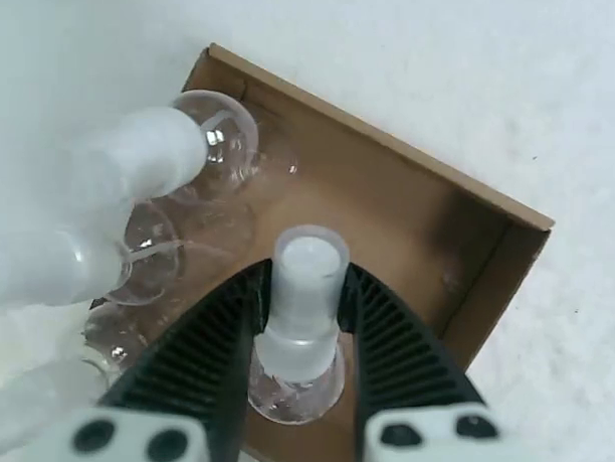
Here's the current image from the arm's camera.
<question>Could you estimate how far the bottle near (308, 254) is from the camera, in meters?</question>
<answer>0.133</answer>
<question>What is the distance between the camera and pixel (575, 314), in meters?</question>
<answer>0.221</answer>
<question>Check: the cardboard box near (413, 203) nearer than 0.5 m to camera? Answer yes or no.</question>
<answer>Yes.</answer>
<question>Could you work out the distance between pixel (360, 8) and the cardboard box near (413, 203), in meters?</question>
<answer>0.103</answer>
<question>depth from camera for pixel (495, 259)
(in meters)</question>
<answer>0.216</answer>
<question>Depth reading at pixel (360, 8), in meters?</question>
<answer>0.230</answer>
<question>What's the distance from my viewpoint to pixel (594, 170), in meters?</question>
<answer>0.214</answer>
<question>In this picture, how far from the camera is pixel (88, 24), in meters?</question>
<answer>0.259</answer>
